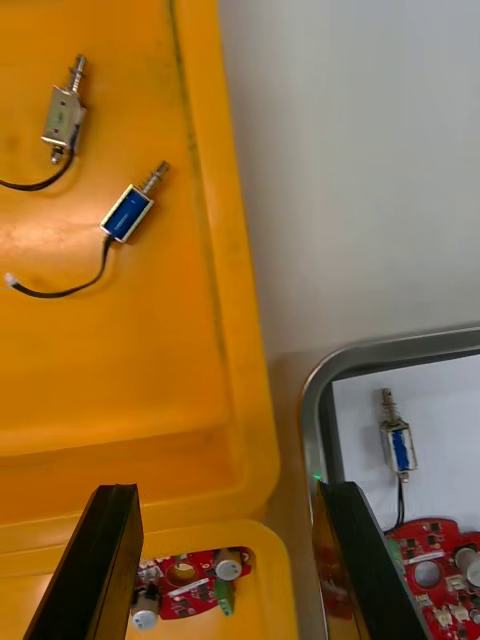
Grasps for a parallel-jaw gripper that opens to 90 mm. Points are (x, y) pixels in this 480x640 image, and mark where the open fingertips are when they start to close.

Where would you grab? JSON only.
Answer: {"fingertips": [[363, 435], [419, 423]]}

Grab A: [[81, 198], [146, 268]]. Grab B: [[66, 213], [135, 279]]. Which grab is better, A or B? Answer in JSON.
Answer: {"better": "A", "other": "slips"}

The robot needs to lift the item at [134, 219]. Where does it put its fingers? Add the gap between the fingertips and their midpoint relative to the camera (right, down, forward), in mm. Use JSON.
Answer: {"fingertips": [[95, 202], [154, 245]], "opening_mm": 42, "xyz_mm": [-62, -51, 232]}

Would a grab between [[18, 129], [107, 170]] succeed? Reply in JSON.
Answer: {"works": true}

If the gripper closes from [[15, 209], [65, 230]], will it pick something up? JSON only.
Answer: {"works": false, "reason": "misses"}

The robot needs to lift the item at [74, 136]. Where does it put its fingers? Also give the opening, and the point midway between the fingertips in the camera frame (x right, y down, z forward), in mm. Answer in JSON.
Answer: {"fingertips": [[37, 115], [101, 134]], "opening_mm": 38, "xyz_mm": [-92, -106, 224]}

